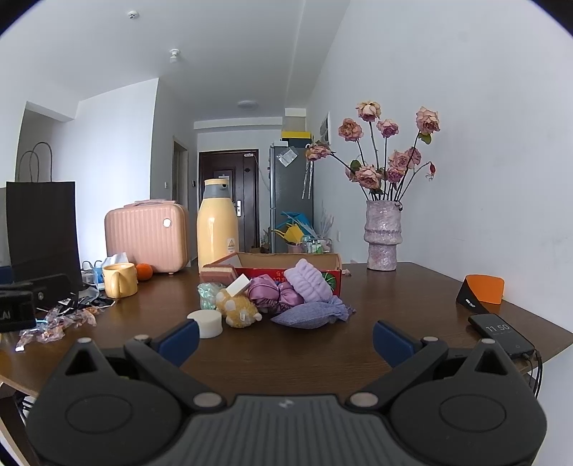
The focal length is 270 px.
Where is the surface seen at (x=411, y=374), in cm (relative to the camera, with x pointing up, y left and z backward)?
(-3.7, -3.8, -7.1)

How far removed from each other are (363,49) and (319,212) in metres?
2.000

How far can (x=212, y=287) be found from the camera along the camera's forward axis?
0.527 m

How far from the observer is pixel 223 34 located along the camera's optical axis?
183.8 centimetres

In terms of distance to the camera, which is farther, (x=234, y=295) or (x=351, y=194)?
(x=351, y=194)

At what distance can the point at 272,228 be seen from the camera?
140.45 inches

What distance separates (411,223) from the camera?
1049 millimetres

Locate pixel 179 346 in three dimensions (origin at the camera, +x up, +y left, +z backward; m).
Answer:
(-0.043, 0.052, -0.116)

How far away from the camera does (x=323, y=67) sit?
94.25 inches

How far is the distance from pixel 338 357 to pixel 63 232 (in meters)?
0.746

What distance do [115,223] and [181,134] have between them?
372.9 cm

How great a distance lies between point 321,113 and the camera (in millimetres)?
2673

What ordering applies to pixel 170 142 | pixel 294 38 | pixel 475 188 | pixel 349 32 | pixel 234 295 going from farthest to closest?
pixel 170 142 → pixel 294 38 → pixel 349 32 → pixel 475 188 → pixel 234 295

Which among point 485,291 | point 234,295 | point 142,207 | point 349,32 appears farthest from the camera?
point 349,32

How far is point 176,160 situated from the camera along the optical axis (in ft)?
12.861

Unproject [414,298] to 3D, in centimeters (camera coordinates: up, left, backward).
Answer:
(-10.2, -30.8, -59.1)

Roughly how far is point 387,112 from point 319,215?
77.62 inches

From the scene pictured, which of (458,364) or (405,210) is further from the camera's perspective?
(405,210)

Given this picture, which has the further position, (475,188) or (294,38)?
(294,38)

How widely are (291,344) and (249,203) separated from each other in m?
4.870

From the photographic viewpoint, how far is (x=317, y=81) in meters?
2.732

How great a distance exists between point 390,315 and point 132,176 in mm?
3208

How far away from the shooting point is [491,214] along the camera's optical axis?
570 mm
